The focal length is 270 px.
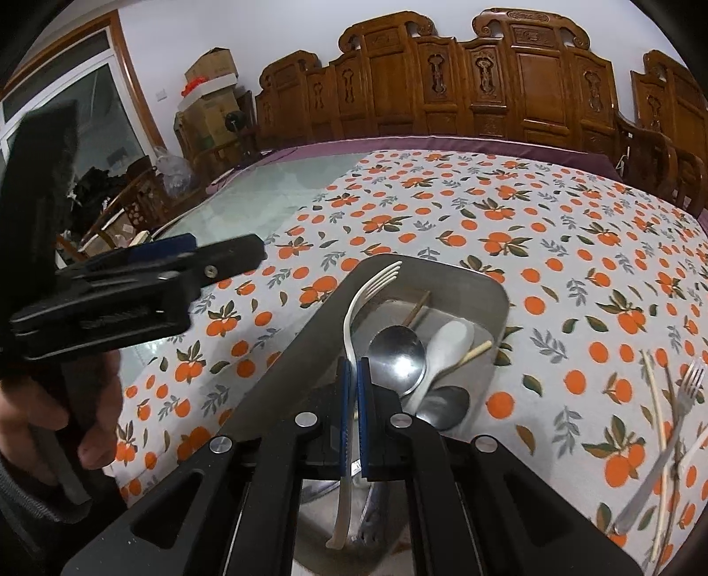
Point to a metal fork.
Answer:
(682, 399)

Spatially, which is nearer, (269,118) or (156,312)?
(156,312)

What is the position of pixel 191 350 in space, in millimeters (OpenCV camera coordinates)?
(-192, 61, 280)

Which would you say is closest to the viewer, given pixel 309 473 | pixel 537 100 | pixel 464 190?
pixel 309 473

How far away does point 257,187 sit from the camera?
675 mm

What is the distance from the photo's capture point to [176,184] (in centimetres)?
143.3

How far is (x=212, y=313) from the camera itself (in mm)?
319

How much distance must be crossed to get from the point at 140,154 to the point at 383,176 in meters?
2.194

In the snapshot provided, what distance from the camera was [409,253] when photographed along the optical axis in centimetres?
29.8

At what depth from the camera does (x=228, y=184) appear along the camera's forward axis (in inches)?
31.97

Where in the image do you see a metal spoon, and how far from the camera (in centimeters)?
(396, 363), 17.6 centimeters

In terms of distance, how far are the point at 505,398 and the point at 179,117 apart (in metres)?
2.249

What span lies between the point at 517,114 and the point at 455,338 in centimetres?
113.9

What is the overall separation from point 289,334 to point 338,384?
6.61 inches

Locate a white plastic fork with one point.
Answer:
(372, 284)

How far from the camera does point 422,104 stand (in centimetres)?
98.7

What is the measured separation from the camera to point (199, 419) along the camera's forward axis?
211 millimetres

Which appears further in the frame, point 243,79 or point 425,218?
point 243,79

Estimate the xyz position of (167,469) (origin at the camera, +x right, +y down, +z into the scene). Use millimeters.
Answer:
(-175, 161, 175)

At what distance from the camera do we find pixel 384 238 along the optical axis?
13.12 inches

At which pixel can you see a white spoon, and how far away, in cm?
(447,344), 19.0 cm

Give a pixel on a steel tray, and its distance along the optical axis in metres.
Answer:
[491, 293], 0.176 metres
